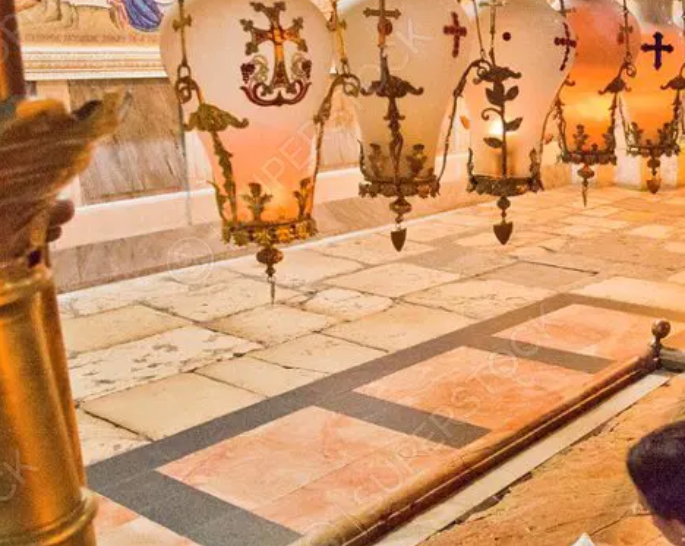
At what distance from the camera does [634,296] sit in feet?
20.8

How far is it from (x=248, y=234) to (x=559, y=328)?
15.7ft

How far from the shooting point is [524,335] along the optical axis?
5603mm

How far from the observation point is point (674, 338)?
5309 mm

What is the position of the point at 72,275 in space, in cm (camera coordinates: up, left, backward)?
(-3, 218, -722)

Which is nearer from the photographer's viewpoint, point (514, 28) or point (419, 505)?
point (514, 28)

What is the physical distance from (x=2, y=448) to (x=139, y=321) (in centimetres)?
597

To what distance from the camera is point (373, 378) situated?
4.98 metres

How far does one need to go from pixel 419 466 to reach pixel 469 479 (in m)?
1.14

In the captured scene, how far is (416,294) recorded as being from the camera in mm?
6718

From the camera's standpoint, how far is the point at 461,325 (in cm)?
589

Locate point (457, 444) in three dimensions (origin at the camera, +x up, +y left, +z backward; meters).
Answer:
(-0.83, -0.56, -4.07)

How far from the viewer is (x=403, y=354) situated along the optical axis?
17.6 ft

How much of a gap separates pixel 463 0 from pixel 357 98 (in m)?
0.31

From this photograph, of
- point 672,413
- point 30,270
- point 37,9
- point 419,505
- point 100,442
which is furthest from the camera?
point 37,9

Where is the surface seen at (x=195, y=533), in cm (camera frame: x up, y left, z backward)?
(-103, 57, -343)

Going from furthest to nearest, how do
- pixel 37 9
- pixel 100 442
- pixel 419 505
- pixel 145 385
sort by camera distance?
pixel 37 9 → pixel 145 385 → pixel 100 442 → pixel 419 505

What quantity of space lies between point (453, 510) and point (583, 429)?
28.9 inches

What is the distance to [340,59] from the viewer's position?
1.25 metres

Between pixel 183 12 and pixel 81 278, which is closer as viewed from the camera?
pixel 183 12

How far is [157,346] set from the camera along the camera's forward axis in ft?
19.1

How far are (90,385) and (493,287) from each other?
127 inches

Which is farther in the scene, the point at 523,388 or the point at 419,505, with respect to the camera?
the point at 523,388
